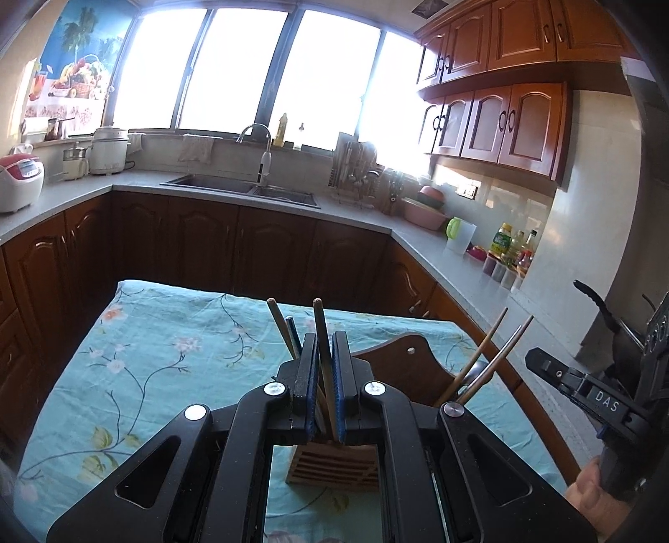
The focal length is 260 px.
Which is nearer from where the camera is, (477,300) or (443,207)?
(477,300)

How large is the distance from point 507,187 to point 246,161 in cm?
151.7

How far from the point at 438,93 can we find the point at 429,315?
4.425 ft

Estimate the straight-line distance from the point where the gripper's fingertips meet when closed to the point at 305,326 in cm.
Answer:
33.3

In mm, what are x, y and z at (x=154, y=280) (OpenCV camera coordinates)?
(-881, 31, 1158)

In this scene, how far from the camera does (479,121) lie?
91.7 centimetres

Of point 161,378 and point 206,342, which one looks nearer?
point 161,378

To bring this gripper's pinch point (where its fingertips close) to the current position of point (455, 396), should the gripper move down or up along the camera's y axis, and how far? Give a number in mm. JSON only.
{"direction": "down", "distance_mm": 79}

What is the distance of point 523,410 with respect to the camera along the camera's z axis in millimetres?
360

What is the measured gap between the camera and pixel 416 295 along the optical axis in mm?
898

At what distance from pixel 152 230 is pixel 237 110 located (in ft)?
3.41

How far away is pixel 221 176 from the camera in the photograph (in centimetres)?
144.6

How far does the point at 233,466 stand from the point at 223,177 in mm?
1638

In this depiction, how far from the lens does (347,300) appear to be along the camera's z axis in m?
1.33

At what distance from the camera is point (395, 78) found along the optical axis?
1.45 m

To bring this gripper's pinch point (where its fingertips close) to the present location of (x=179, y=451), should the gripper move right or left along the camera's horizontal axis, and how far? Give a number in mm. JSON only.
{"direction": "left", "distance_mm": 35}

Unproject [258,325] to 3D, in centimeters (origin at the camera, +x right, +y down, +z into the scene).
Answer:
(-10.9, 8.8, 42.8)

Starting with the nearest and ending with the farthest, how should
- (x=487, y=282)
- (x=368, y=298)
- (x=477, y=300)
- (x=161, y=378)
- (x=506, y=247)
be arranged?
(x=161, y=378) < (x=477, y=300) < (x=487, y=282) < (x=506, y=247) < (x=368, y=298)

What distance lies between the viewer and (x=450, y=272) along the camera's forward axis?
813 millimetres

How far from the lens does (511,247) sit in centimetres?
96.4

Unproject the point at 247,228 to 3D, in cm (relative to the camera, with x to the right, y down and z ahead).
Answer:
(-33.1, -20.5, 110.8)

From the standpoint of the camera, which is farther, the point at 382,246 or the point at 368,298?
the point at 368,298

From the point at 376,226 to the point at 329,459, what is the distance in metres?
1.09

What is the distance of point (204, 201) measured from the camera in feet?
3.36

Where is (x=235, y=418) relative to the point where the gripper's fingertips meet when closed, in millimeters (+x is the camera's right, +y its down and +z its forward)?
(-24, 5, -70)

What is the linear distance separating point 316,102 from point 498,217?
53.75 inches

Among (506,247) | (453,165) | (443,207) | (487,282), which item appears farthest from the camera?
(443,207)
